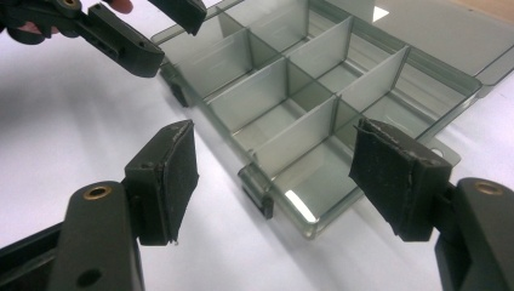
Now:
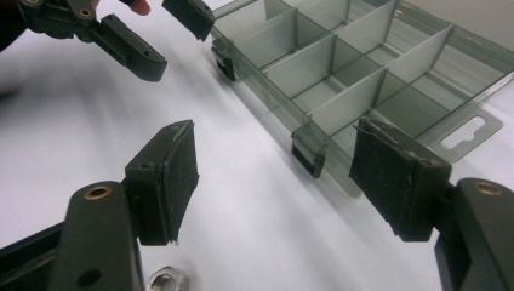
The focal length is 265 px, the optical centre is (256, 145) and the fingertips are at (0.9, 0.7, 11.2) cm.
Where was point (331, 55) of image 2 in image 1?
[286, 77]
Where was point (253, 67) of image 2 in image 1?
[198, 96]
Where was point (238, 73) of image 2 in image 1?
[189, 99]
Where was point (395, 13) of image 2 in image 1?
[353, 31]
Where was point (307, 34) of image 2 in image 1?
[262, 54]
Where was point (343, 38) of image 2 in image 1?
[295, 61]
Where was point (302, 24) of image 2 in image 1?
[256, 44]
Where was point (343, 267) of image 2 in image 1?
out of view
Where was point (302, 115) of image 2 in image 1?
[244, 155]
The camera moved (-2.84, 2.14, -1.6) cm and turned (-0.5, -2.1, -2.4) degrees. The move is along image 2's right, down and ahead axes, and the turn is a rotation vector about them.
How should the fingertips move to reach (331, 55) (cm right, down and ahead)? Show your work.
Same point in image 1: (286, 77)
Lens distortion: small
With the camera's turn undone = (286, 77) rotated by (0.5, 2.1, 2.4) degrees = (299, 76)
Disparity in x = 299 − 331 = -32 px
Pixels from centre = 299 − 256 = 43 px
Depth = (focal length × move right − pixels from centre × move ahead) / disparity = (265 × (-2.84) − 43 × (-1.6)) / (-32) = (-752.6 − (-68.8)) / (-32) = -683.8 / (-32) = 21.4 cm
Right of the camera = (x − centre x) × depth / focal length = (331 − 256) × 21.4 / 265 = 6.1 cm
Down from the camera = (y − centre y) × depth / focal length = (55 − 145) × 21.4 / 265 = -7.3 cm
From the fingertips = (right, down, depth) − fingertips = (6.1, -7.3, 21.4) − (0.9, 0.7, 11.2) = (5.2, -8.0, 10.2) cm
Between the fingers? no
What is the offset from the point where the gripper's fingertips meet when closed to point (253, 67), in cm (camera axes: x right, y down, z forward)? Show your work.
Same point in image 1: (198, 96)
Lens distortion: small
With the camera's turn undone = (198, 96) rotated by (0.5, 2.1, 2.4) degrees = (210, 92)
Disparity in x = 210 − 253 = -43 px
Pixels from centre = 210 − 256 = -46 px
Depth = (focal length × move right − pixels from centre × move ahead) / disparity = (265 × (-2.84) − (-46) × (-1.6)) / (-43) = (-752.6 − 73.6) / (-43) = -826.2 / (-43) = 19.2 cm
Right of the camera = (x − centre x) × depth / focal length = (253 − 256) × 19.2 / 265 = -0.2 cm
Down from the camera = (y − centre y) × depth / focal length = (67 − 145) × 19.2 / 265 = -5.7 cm
From the fingertips = (right, down, depth) − fingertips = (-0.2, -5.7, 19.2) − (0.9, 0.7, 11.2) = (-1.1, -6.4, 8.0) cm
Between the fingers? no
